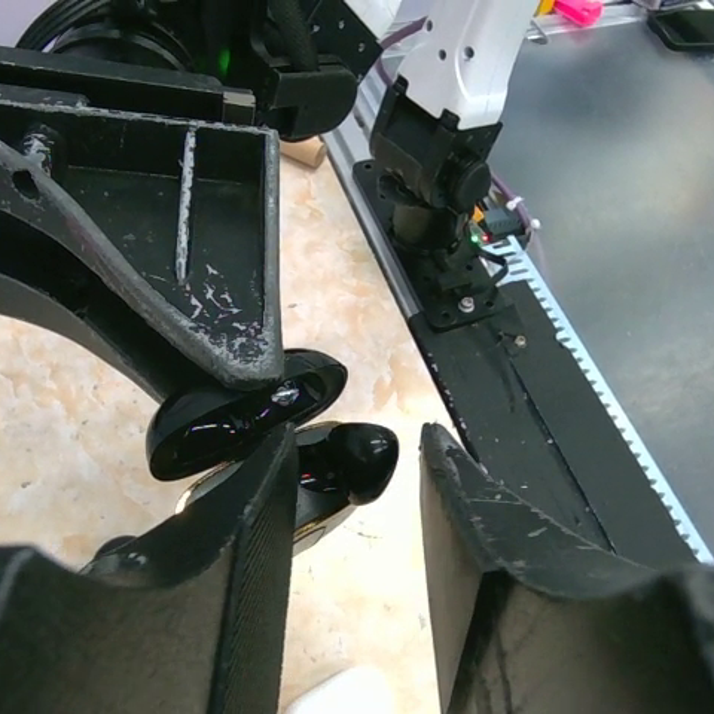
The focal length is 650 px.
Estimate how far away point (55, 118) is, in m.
0.166
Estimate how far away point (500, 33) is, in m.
0.395
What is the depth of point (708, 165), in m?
0.673
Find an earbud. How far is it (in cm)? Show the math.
Pixel: (351, 460)
Edge pixels: (348, 424), (348, 500)
Size in the image = 500 − 424 = 76 px
Real size ≈ 1.8 cm
Distance = focal length × real size / size in the image = 650 × 1.8 / 76 = 15.4 cm
